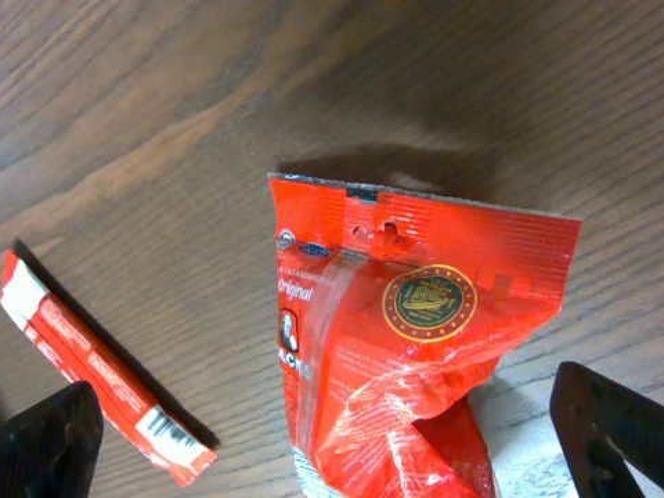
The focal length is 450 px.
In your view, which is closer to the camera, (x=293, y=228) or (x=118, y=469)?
(x=293, y=228)

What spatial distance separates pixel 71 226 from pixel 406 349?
0.622 feet

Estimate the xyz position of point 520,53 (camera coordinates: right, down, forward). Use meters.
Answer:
(0.068, -0.070, 0.163)

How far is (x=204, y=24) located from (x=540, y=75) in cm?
13.8

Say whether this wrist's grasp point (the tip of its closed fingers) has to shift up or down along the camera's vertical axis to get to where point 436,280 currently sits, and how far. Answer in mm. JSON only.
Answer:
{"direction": "up", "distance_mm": 25}

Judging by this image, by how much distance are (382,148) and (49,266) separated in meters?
0.19

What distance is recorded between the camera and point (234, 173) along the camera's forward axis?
0.652 ft

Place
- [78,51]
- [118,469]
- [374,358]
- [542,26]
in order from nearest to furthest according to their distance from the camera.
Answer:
[374,358]
[542,26]
[78,51]
[118,469]

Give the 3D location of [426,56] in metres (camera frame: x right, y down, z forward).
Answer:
(0.036, -0.073, 0.171)

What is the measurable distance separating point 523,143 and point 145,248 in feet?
0.57

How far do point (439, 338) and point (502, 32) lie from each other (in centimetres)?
11.4

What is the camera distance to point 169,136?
0.20m

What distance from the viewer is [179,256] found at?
0.21 m

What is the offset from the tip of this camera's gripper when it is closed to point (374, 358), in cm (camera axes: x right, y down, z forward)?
(1.6, -0.2, 3.7)

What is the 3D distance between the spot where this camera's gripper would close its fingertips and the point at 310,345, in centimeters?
5.2

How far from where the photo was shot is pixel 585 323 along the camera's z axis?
17.1 cm

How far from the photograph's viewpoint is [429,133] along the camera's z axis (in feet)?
0.57

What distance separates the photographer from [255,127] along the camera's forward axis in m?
0.19

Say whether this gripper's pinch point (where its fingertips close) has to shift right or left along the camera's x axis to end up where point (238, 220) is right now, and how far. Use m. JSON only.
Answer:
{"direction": "left", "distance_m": 0.038}

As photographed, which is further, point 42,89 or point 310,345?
point 42,89

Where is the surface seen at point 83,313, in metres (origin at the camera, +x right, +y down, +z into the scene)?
(-0.133, 0.034, 0.234)

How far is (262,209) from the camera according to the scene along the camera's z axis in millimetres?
198

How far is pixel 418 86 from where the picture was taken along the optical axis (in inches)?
6.82

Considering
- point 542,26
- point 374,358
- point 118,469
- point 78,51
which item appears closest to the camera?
point 374,358

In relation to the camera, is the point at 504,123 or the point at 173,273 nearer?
the point at 504,123

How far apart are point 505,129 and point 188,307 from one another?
6.29 inches

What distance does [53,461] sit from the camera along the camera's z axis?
0.08 meters
